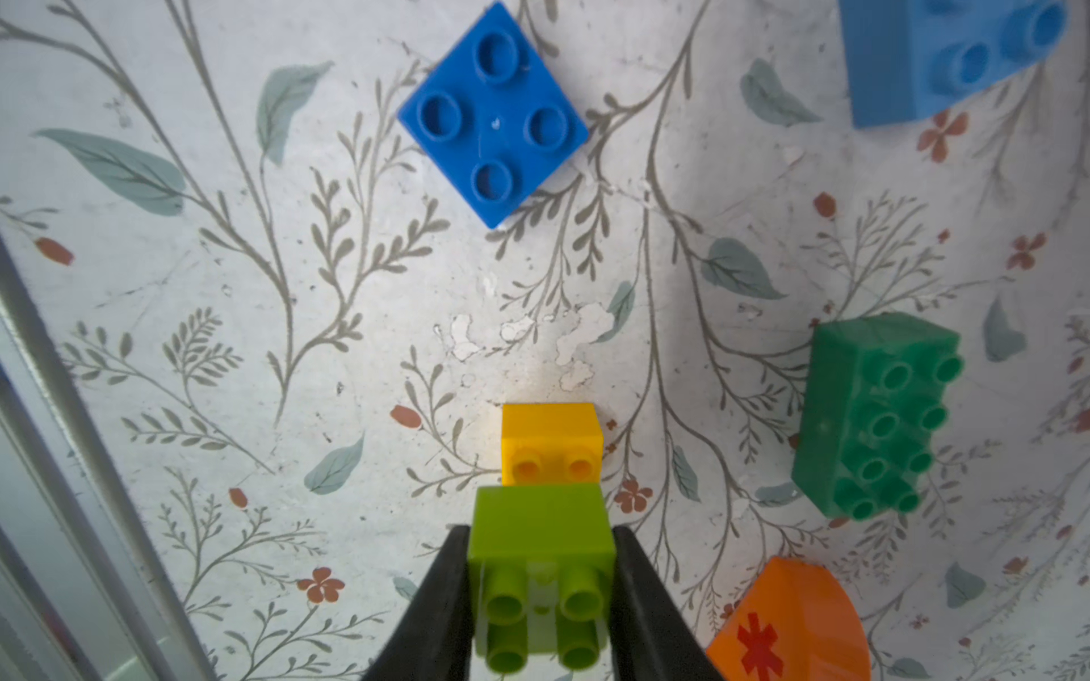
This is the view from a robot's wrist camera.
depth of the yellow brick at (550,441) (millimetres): 117
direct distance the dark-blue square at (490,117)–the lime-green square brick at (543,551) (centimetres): 9
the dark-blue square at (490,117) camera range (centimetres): 9
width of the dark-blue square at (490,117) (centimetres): 3
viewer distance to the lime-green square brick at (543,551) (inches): 3
